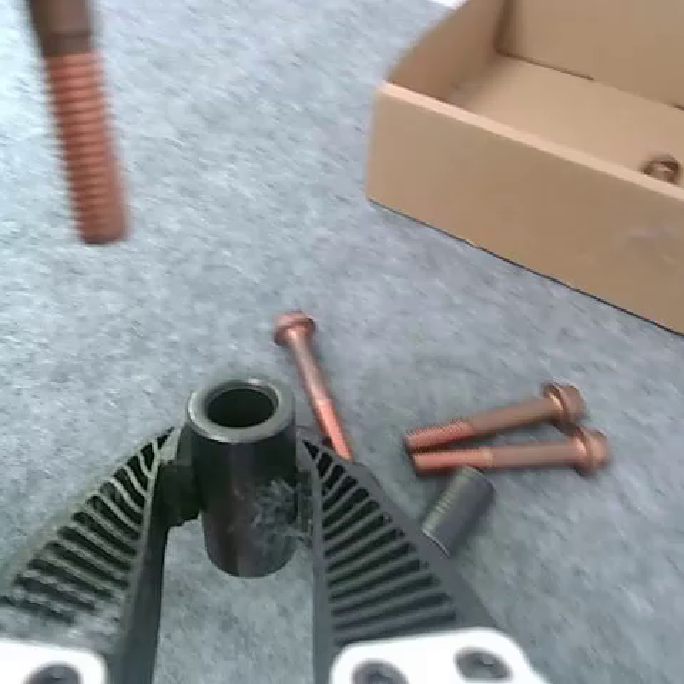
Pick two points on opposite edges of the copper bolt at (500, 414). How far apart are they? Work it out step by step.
True size ≈ 6.7 cm
Opposite edges: (418, 429), (583, 400)
Apparent size = √((583 - 418)² + (429 - 400)²) = 168 px
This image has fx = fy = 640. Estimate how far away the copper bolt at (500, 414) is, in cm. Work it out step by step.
Depth = focal length · true size / apparent size = 640 · 6.7 / 168 = 25.5 cm
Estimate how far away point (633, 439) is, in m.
0.269
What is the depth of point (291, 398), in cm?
12.1
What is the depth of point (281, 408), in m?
0.119
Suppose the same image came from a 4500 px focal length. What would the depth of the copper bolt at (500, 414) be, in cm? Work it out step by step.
Depth = focal length · true size / apparent size = 4500 · 6.7 / 168 = 179.5 cm
